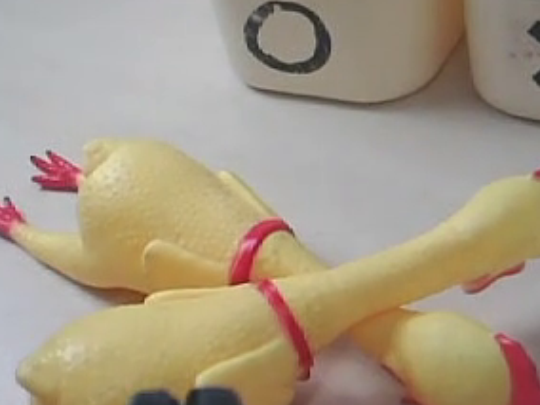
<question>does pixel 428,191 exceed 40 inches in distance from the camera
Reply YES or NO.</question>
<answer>NO</answer>
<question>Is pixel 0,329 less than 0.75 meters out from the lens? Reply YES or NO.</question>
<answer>YES</answer>
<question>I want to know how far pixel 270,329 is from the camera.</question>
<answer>About 405 millimeters from the camera.</answer>
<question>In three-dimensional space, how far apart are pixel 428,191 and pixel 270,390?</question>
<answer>About 204 millimeters, straight-line.</answer>
